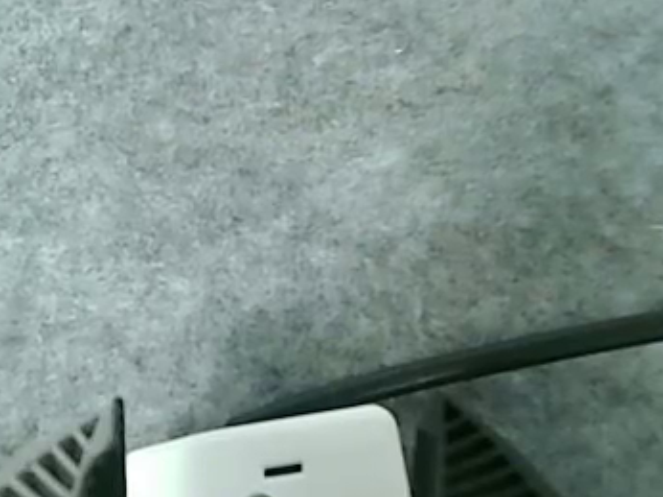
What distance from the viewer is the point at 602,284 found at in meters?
0.17

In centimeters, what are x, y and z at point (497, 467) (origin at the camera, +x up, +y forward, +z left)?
(-2.7, 10.9, -2.0)

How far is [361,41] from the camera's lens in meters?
0.20

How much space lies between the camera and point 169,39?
20.7 centimetres

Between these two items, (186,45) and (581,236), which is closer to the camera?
(581,236)

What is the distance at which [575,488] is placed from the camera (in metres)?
0.16

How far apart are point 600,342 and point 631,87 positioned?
5.5cm

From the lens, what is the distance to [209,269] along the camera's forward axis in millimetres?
182

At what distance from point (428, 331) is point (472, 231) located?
0.02 m

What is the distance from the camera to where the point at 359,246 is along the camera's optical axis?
7.10 inches

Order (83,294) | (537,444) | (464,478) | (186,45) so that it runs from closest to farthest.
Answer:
(464,478), (537,444), (83,294), (186,45)

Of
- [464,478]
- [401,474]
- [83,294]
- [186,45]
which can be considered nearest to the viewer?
[464,478]

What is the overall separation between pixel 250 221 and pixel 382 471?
6.6cm

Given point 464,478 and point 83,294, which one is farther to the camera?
point 83,294

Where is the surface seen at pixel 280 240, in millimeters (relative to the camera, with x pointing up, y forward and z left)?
(2, 183, 11)

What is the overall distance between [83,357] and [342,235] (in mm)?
61

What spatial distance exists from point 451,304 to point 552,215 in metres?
0.03

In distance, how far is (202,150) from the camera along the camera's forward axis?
0.19 m

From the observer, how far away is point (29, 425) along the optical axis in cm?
17.3

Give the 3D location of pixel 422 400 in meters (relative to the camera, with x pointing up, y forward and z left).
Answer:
(-0.029, 0.167, -0.017)

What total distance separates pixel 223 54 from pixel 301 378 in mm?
81

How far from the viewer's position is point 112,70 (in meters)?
0.21

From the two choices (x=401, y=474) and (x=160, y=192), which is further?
(x=160, y=192)
